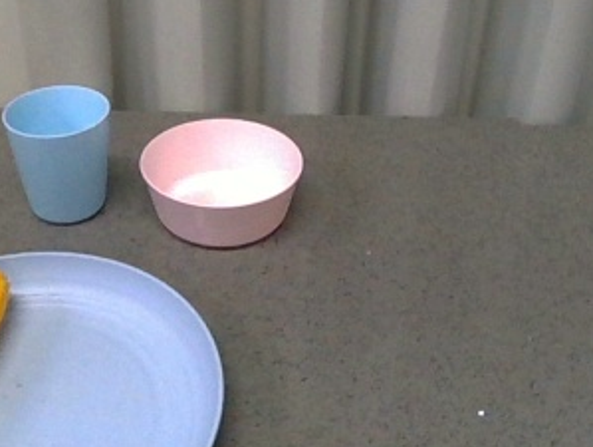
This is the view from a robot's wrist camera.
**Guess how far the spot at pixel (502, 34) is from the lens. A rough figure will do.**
about 0.73m

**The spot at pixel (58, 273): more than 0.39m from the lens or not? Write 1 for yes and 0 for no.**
1

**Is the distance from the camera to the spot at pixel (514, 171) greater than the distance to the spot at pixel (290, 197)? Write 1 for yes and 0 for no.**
1

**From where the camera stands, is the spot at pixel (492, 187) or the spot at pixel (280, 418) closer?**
the spot at pixel (280, 418)

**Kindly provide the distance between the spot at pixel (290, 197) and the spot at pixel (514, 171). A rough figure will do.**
about 0.21m

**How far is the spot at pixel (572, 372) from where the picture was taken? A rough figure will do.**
about 0.48m

